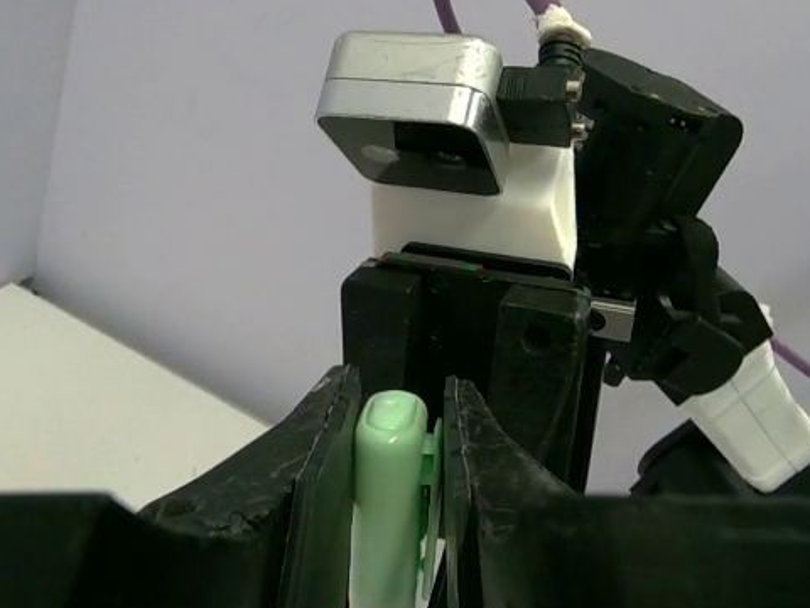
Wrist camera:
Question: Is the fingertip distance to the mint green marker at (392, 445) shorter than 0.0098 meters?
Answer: No

